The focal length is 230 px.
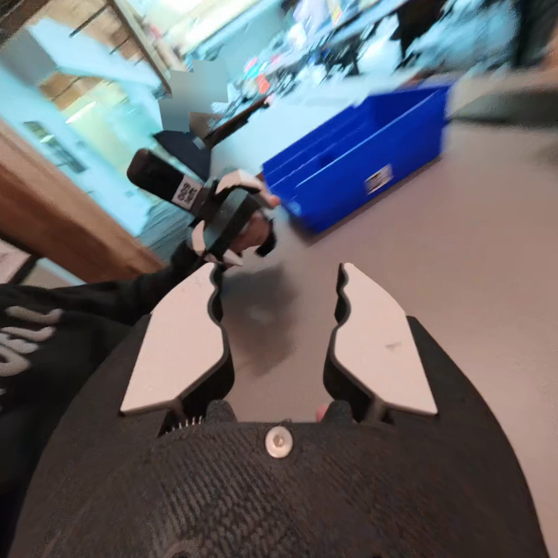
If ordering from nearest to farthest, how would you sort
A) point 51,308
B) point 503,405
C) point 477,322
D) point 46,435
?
point 503,405, point 477,322, point 46,435, point 51,308

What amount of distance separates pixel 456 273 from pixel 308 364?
19.1 centimetres

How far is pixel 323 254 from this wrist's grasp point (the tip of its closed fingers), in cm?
24.8

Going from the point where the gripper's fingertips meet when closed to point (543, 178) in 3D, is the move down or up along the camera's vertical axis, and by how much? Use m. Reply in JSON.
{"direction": "up", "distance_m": 0.115}

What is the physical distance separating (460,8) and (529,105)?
18.257ft

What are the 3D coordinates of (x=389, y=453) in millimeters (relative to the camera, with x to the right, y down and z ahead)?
(23, 36, 48)

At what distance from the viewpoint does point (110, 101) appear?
4.629 meters

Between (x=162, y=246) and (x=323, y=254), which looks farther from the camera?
(x=162, y=246)

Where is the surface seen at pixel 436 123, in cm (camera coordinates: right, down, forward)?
(24.9, -24.4, 36.9)

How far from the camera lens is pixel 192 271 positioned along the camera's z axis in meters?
0.391

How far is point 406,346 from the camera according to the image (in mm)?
77

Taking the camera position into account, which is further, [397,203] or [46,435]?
[397,203]

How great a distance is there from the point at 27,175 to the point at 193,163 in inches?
28.67

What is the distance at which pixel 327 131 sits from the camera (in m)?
0.514

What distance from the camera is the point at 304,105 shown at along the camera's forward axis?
1.142 m

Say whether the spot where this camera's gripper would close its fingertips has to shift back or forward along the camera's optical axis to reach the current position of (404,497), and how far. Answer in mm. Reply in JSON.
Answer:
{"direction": "back", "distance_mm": 102}

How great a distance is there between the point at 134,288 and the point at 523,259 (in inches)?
21.62

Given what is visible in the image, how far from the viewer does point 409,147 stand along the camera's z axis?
377 millimetres

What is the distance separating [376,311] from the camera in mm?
91

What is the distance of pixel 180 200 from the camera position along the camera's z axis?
1.030 feet

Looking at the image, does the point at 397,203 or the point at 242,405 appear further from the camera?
the point at 397,203

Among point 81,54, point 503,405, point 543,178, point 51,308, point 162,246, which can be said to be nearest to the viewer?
point 503,405

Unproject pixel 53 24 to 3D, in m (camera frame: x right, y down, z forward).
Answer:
(-3.691, -4.166, 3.829)

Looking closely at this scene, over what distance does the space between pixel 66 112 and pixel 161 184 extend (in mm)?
5984

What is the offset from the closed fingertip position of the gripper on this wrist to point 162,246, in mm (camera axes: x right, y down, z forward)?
(-1613, -443, 3083)

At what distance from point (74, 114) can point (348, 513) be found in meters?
6.307

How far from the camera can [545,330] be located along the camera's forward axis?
190mm
